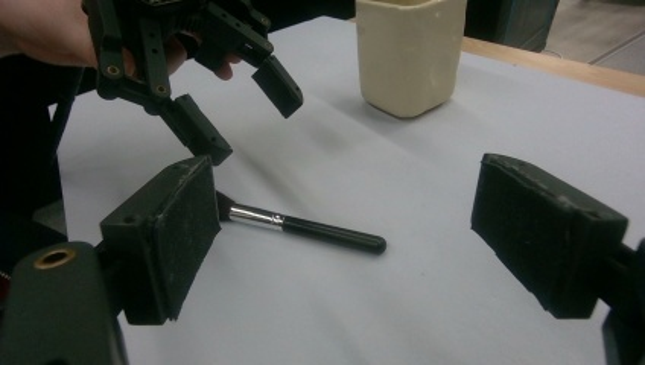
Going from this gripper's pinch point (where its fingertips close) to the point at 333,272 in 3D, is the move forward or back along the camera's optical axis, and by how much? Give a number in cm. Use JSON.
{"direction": "forward", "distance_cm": 10.0}

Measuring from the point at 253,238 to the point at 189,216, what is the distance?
0.551ft

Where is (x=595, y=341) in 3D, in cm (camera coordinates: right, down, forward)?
(13.4, 7.8, 16.1)

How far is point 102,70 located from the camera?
15.8cm

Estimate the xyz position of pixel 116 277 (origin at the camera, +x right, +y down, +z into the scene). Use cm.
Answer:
(-4.0, 1.9, 6.4)

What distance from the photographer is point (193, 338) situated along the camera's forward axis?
0.191 m

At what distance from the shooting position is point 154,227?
65 millimetres

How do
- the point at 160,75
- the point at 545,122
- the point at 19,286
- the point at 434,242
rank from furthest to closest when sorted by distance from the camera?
the point at 545,122, the point at 434,242, the point at 160,75, the point at 19,286

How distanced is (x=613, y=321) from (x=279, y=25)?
29.49 inches

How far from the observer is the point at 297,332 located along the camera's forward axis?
7.30 inches

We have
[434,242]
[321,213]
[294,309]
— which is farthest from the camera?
[321,213]

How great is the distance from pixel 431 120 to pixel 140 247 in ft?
1.032

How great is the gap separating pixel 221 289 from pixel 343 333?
85mm

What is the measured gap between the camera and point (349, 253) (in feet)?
0.730

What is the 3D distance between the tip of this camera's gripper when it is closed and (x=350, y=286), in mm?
108

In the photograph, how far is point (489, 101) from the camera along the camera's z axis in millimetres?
348

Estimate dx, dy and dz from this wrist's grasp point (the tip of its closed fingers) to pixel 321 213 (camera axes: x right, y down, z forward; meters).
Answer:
(-0.009, 0.018, 0.142)

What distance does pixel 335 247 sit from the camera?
22.8 centimetres

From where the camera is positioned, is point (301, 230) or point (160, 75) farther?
point (301, 230)

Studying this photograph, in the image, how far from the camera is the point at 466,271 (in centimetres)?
20.0

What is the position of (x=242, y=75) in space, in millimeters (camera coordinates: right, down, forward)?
(-116, -157, 484)

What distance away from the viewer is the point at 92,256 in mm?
62

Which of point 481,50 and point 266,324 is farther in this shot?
point 481,50

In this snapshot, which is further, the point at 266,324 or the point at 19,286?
the point at 266,324

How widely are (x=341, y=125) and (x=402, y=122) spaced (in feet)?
0.204

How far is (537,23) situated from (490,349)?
2185mm

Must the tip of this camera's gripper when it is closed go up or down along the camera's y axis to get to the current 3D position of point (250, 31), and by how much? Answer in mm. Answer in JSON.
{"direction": "up", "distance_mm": 109}
